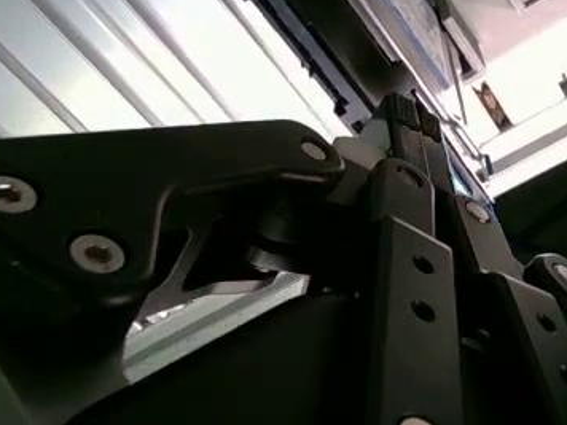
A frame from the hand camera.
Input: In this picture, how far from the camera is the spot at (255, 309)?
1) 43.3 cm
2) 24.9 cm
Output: 1
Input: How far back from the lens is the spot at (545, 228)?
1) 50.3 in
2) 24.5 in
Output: 1
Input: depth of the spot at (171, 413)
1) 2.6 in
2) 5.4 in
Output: 1
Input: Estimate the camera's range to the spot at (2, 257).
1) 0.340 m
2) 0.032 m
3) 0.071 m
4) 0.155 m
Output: 3
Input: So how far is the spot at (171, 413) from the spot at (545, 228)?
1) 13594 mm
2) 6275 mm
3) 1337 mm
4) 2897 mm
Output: 3
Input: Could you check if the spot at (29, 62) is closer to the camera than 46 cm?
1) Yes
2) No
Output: 1
